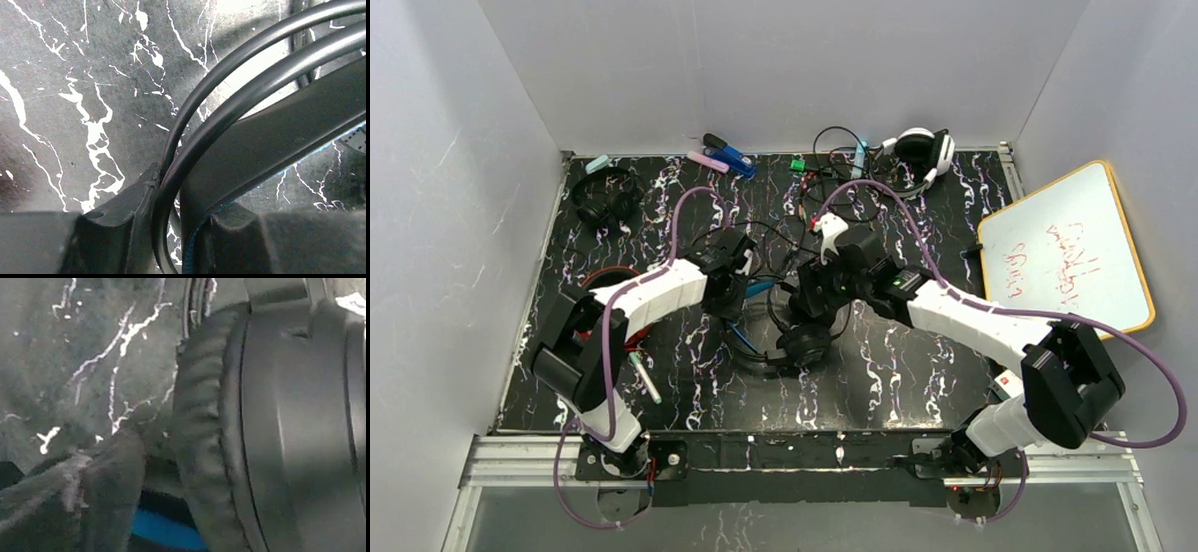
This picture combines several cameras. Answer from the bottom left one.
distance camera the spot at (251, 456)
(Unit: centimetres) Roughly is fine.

15 centimetres, roughly.

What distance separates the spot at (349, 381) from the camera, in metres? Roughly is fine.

0.15 metres.

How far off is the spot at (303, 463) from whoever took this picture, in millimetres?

Roughly 148 millimetres.

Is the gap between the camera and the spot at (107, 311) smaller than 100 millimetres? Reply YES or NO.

NO.

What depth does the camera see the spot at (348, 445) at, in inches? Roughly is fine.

Looks like 6 inches.

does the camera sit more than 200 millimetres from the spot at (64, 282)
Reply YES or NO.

YES.

